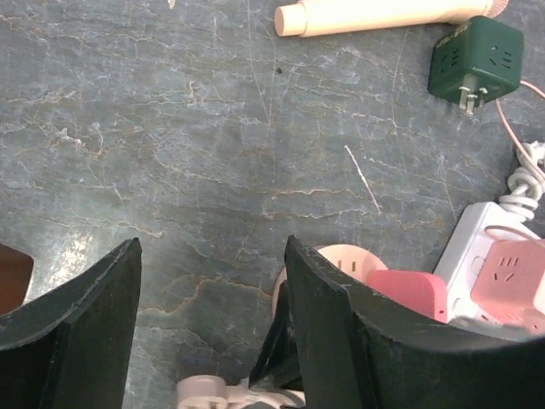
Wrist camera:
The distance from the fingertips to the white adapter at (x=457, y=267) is 29.6 centimeters.
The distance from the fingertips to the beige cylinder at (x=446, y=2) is 37.9 centimeters.
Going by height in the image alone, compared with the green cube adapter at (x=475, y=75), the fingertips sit lower.
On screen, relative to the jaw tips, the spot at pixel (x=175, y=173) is higher.
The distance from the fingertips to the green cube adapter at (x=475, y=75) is 33.6 centimeters.
